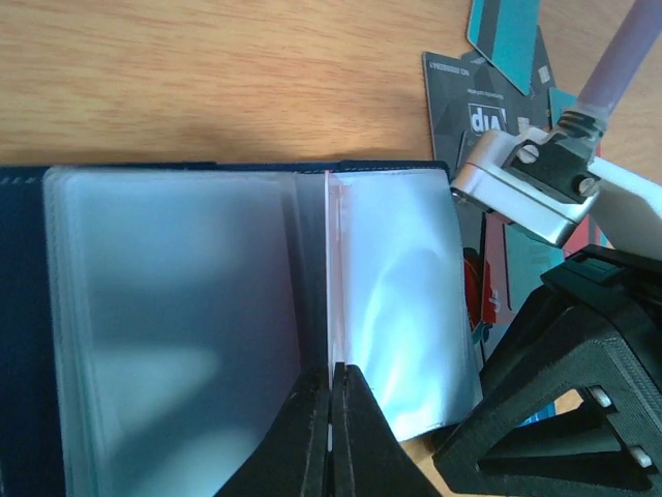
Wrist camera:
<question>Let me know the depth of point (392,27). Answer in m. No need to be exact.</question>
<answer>0.16 m</answer>
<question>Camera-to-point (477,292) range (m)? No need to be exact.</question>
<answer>0.18 m</answer>
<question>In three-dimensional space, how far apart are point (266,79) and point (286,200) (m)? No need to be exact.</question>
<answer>0.04 m</answer>
